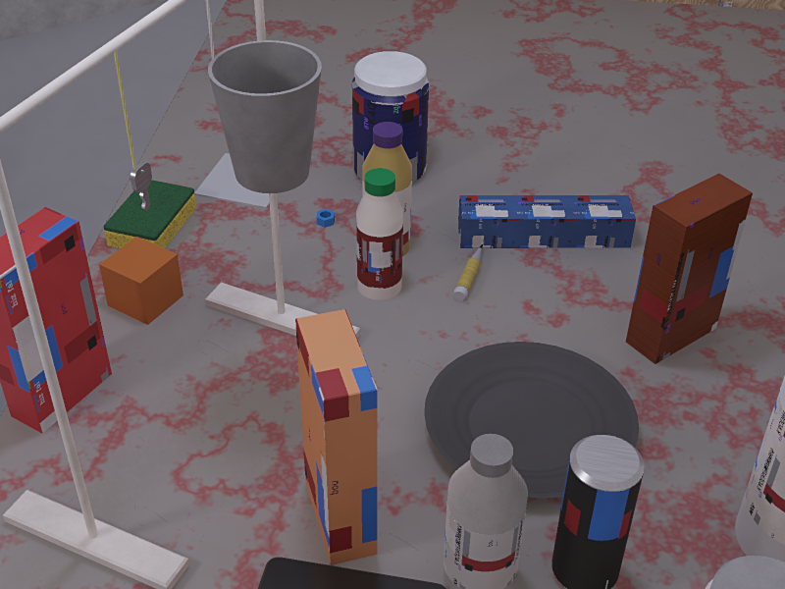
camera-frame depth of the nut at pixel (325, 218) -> roughly 47.7 in
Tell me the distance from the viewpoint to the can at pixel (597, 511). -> roughly 30.9 in
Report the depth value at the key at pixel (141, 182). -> roughly 31.2 in
